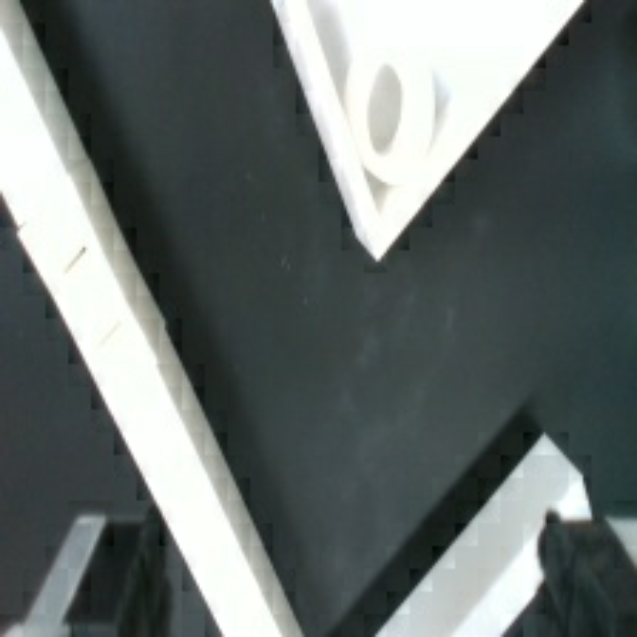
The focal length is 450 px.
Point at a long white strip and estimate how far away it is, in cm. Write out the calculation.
Location: (115, 314)
Endpoints: (82, 350), (159, 315)
Apparent size = sqrt((159 - 82)^2 + (350 - 315)^2) = 85 px
True size: about 3.2 cm
Distance from the camera = focal length * true size / apparent size = 450 * 3.2 / 85 = 16.9 cm
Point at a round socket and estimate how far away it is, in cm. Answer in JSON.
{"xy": [385, 115], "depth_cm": 20.2}
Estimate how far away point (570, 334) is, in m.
0.25
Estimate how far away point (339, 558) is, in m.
0.24
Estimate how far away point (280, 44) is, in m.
0.20
